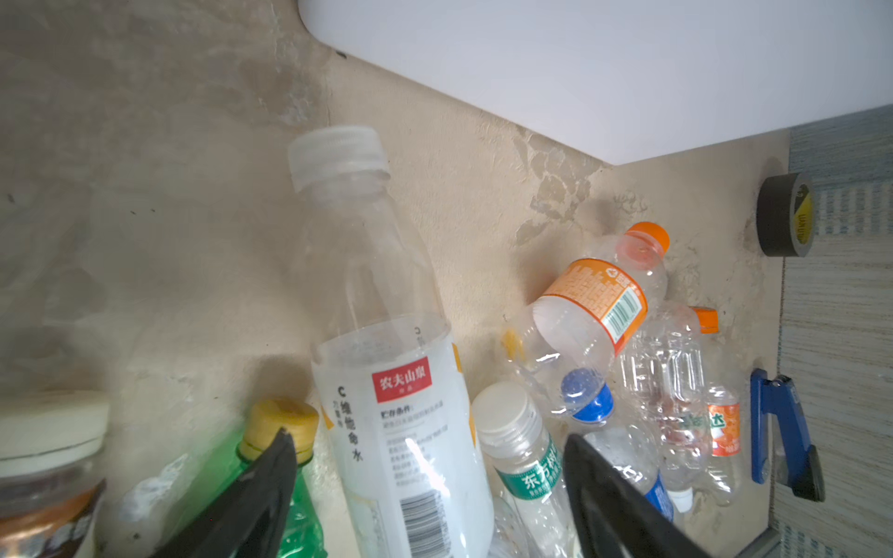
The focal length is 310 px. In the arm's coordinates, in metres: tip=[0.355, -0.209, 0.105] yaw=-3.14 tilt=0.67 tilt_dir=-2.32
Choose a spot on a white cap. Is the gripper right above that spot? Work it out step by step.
White cap: pixel (339, 149)
Going straight down, the gripper lands at: (391, 413)
Gap right in the image ≈ -0.017 m
Gap up in the image ≈ 0.094 m
Image right, in the arm's axes = (cos(yaw), sin(yaw)) = (cos(-3.14), sin(-3.14)) = (-1.000, -0.002)
Image up, in the arm's axes = (-sin(yaw), cos(yaw)) = (0.002, -1.000)
Move = gap right × image right + gap up × image up = -0.017 × (-1.000, -0.002) + 0.094 × (0.002, -1.000) = (0.017, -0.094) m
Goal = tip + move = (0.355, -0.209) + (0.017, -0.094) = (0.372, -0.303) m
Distance to move = √(0.017² + (-0.094)²) = 0.096 m
Lined up (within 0.02 m)? 0.096 ≥ 0.02, so no
